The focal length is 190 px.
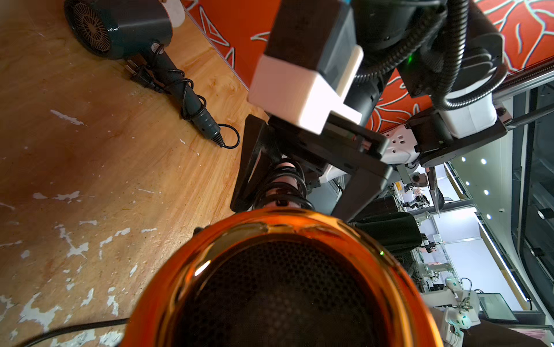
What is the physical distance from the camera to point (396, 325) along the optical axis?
5.7cm

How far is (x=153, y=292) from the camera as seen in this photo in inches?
2.44

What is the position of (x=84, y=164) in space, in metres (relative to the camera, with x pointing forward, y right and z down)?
(0.232, -0.235, -0.004)

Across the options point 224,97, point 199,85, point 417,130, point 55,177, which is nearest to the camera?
point 55,177

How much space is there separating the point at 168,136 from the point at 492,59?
1.339 ft

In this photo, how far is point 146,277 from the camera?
24.2 cm

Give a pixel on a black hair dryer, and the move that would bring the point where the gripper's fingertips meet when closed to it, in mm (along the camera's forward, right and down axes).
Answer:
(125, 24), offset (166, -209, -231)

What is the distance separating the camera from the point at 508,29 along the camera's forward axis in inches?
17.30

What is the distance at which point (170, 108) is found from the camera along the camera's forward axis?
13.81 inches

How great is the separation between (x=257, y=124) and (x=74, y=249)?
233 millimetres

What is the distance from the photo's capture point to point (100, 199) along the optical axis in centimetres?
23.3

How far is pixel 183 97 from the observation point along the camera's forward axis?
343 millimetres

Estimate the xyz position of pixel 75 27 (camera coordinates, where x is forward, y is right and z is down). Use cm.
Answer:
(26.0, -27.5, -17.6)

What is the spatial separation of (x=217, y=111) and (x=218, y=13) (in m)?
0.30

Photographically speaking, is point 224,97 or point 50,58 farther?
point 224,97

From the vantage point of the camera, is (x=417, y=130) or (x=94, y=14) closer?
(x=94, y=14)

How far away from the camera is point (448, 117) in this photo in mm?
246

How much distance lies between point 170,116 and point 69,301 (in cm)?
25.9
